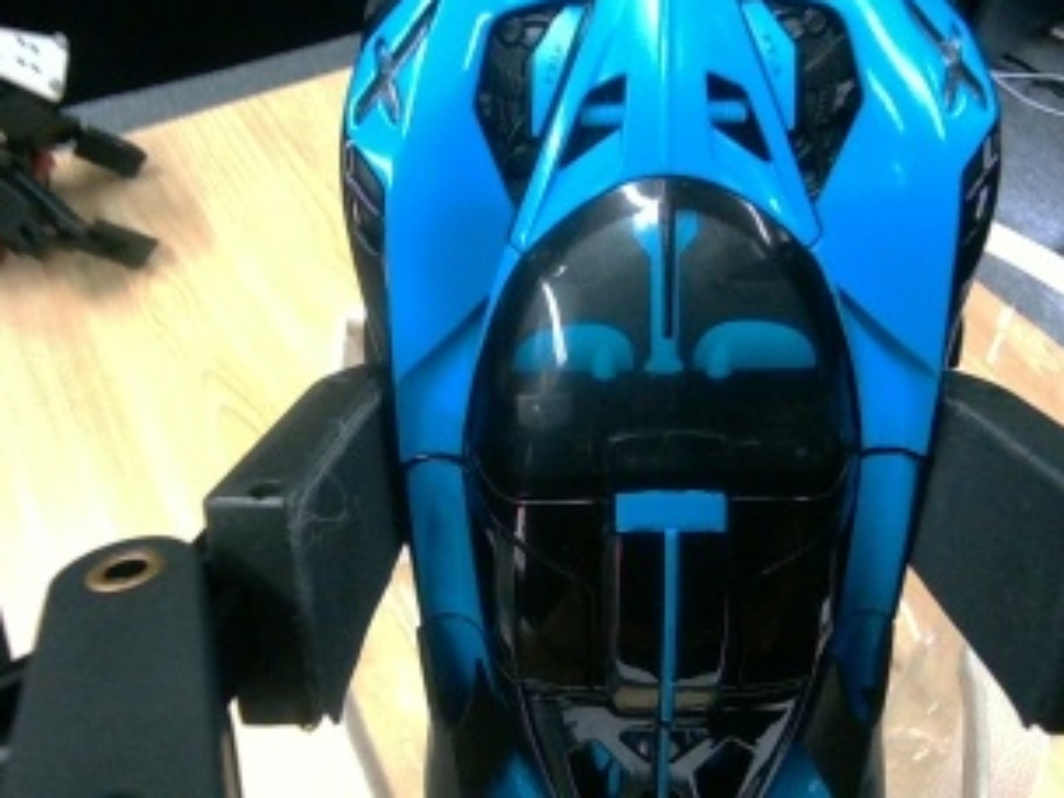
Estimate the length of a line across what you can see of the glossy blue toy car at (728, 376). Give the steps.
True size ≈ 6.0 cm
Edge pixels: (393, 376), (939, 376)
Apparent size = 939 − 393 = 546 px
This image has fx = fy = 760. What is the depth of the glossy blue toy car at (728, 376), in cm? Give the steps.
Distance = focal length × true size / apparent size = 760 × 6.0 / 546 = 8.4 cm
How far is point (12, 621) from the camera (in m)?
0.354
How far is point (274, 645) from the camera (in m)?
0.071
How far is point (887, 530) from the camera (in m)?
0.086
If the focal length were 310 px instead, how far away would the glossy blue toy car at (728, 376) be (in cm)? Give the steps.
Distance = focal length × true size / apparent size = 310 × 6.0 / 546 = 3.4 cm
